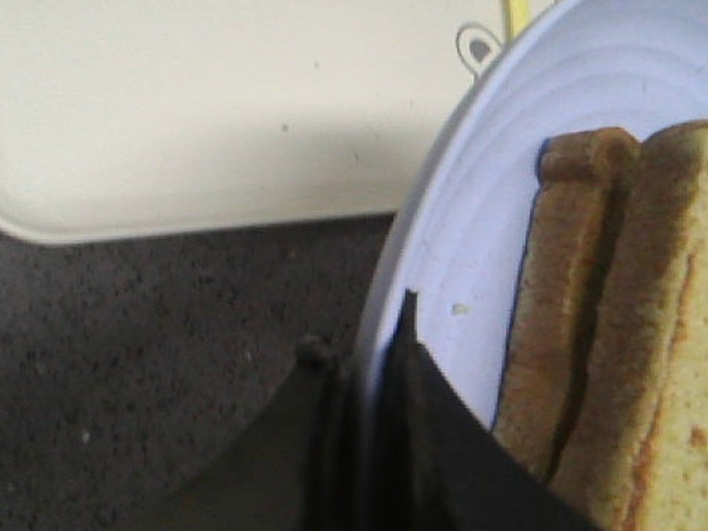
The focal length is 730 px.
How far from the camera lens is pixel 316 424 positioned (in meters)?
0.095

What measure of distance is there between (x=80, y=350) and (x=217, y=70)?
14.0cm

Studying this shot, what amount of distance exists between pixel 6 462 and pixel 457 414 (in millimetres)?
194

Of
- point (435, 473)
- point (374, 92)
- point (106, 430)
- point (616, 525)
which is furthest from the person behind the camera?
point (374, 92)

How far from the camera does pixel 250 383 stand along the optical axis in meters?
0.291

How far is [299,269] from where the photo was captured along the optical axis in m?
0.317

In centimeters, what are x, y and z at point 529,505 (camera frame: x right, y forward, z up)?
(1.8, 7.5, -2.4)

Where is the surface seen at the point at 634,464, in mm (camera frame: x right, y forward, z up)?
(57, 151, -41)

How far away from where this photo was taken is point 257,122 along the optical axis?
32.9cm

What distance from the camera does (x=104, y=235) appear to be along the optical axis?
27.2 centimetres

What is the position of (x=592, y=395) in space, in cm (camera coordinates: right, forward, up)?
(5.2, 16.1, -2.8)

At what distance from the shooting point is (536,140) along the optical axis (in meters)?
0.185

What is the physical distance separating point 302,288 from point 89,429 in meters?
0.101

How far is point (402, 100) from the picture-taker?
37.9 centimetres

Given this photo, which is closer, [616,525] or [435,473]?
[435,473]

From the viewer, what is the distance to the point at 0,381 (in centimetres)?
24.6

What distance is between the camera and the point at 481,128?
165mm

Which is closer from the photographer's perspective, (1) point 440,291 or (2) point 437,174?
(2) point 437,174

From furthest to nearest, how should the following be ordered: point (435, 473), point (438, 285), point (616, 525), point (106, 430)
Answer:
point (106, 430) > point (438, 285) > point (616, 525) > point (435, 473)

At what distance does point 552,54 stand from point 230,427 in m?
0.183

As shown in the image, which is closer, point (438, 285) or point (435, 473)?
point (435, 473)

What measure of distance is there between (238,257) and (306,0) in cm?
14.9
